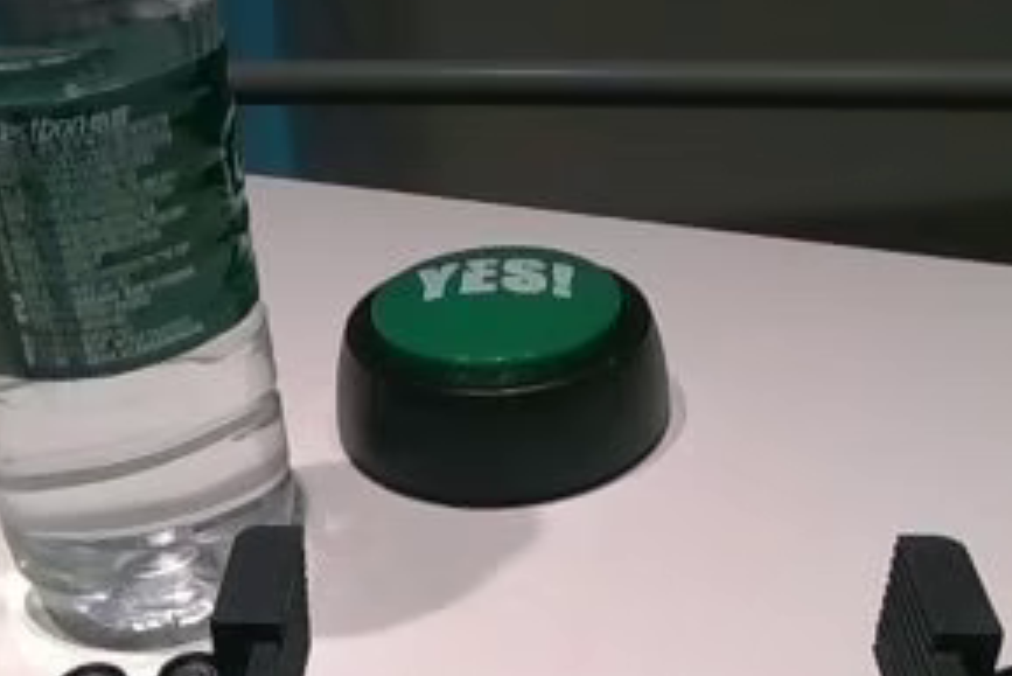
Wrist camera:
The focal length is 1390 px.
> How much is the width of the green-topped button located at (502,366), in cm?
8.1 centimeters.
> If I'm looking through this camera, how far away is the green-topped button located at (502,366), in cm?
32.7 centimeters.
